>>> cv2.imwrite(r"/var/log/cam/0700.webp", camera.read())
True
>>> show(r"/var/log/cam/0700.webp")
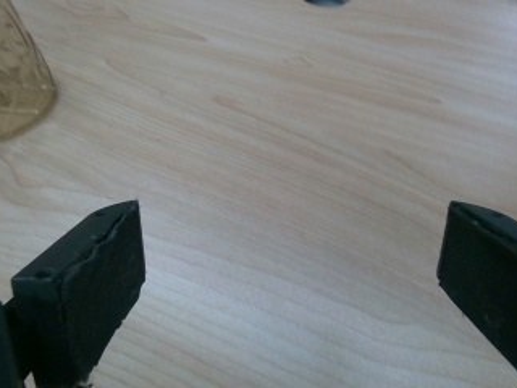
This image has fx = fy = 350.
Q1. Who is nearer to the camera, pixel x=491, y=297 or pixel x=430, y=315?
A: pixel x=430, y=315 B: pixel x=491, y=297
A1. B

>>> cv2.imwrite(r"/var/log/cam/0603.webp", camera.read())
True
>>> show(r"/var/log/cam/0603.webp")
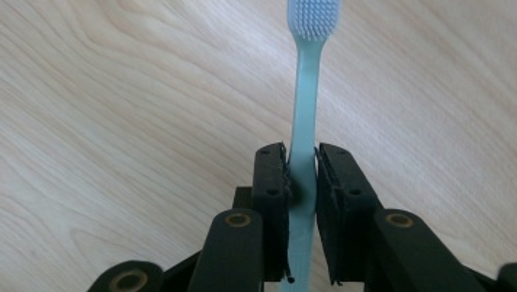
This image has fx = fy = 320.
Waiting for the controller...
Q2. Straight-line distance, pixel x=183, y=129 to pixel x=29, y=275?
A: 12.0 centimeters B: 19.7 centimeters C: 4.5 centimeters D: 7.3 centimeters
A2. A

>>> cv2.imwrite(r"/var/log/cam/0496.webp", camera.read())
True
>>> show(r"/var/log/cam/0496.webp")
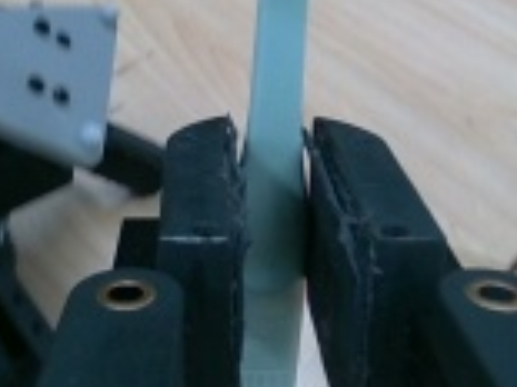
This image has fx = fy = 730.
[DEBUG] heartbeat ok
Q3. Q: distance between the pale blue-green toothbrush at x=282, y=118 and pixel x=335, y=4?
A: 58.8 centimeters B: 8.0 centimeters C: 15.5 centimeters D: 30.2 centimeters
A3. D

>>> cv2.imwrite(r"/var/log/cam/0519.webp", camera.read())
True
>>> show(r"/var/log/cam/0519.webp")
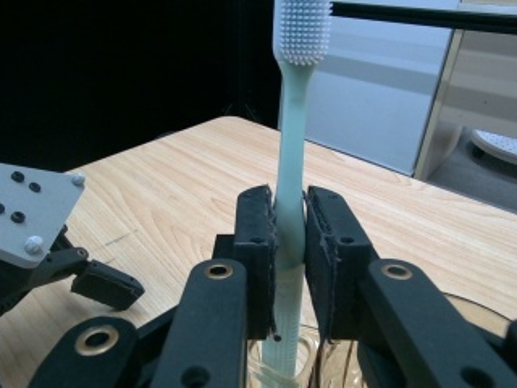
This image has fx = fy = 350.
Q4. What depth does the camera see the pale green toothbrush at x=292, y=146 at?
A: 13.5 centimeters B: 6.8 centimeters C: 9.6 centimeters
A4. C

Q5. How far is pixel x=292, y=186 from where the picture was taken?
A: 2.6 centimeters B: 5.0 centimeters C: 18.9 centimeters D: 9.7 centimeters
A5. D

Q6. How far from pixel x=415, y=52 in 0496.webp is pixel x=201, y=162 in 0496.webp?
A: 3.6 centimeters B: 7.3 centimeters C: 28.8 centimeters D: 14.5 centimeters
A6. C

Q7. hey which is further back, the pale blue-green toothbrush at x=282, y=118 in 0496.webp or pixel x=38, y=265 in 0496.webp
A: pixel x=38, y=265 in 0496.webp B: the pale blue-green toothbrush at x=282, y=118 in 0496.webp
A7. A

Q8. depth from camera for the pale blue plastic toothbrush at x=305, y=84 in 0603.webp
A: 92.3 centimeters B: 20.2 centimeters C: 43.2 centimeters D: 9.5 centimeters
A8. D

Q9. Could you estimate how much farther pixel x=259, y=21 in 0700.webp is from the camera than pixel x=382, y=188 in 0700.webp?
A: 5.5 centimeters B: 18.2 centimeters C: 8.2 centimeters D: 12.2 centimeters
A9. C

